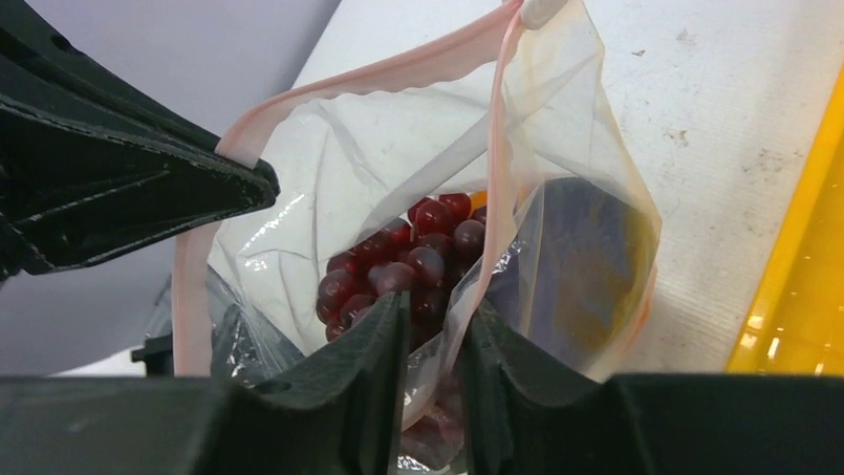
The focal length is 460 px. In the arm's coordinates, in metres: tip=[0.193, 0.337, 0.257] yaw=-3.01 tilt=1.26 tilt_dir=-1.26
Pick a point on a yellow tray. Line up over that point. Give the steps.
Yellow tray: pixel (816, 325)
Going straight down, the gripper lands at: (592, 360)
Gap right in the picture ≈ 0.146 m
Gap up in the picture ≈ 0.015 m
Picture right, in the arm's axes = (cos(yaw), sin(yaw)) = (cos(-3.01), sin(-3.01)) = (-0.991, -0.131)
Picture up, in the arm's axes = (-sin(yaw), cos(yaw)) = (0.131, -0.991)
Move = gap right × picture right + gap up × picture up = 0.146 × (-0.991, -0.131) + 0.015 × (0.131, -0.991) = (-0.143, -0.034) m
Target = tip + move = (0.193, 0.337) + (-0.143, -0.034) = (0.050, 0.303) m
Length of the move = √((-0.143)² + (-0.034)²) = 0.147 m
Lined up to begin with (within 0.02 m)? 0.147 ≥ 0.02, so no
